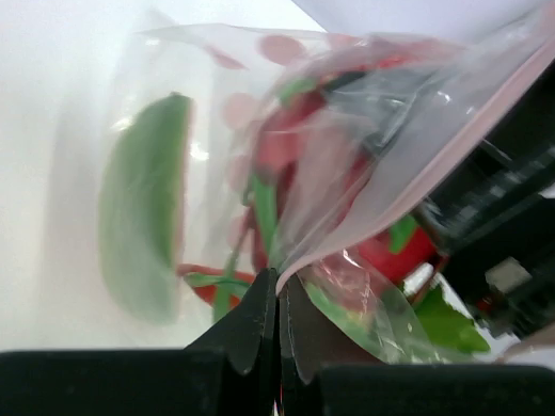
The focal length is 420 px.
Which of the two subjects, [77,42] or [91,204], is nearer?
[91,204]

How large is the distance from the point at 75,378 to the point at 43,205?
0.970 feet

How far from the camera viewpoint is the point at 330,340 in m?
0.084

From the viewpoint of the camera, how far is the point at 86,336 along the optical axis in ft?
0.918

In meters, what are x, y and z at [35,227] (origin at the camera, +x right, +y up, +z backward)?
(-0.164, -0.013, -0.280)

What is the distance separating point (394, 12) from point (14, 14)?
0.611 m

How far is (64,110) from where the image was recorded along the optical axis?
32.5 cm

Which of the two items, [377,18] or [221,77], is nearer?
[221,77]

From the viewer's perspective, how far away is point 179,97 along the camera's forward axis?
1.366ft

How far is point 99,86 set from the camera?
356mm

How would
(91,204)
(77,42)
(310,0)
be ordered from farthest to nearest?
(310,0), (77,42), (91,204)

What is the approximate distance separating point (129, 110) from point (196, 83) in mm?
99

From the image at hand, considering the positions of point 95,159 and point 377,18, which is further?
point 377,18

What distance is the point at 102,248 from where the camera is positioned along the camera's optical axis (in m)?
0.308

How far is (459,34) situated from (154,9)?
0.594 meters

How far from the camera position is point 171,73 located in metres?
0.425

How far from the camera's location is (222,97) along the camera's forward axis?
1.515 ft

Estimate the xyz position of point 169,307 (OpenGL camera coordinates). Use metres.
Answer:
(-0.085, -0.078, -0.322)

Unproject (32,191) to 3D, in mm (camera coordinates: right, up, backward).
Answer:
(-170, 11, -287)

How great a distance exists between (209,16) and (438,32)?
48.0cm

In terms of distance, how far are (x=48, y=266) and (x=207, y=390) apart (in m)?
0.286

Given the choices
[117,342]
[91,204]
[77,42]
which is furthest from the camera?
[77,42]

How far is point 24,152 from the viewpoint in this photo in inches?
11.49
